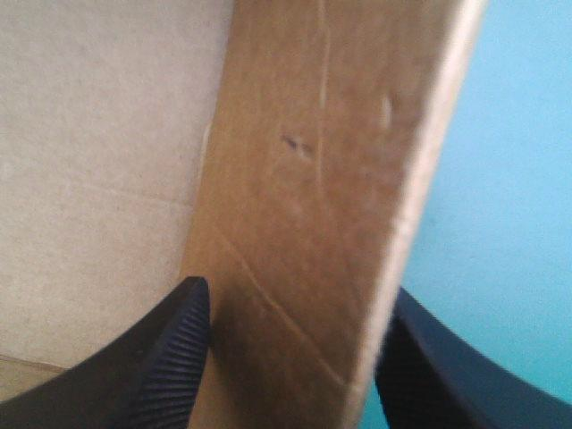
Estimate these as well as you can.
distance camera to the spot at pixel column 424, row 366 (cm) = 8.2
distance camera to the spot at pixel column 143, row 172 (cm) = 16.9
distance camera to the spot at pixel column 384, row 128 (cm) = 6.7
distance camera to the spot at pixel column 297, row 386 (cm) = 8.3
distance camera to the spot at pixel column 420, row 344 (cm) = 8.6
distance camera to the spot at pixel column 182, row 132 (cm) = 16.6
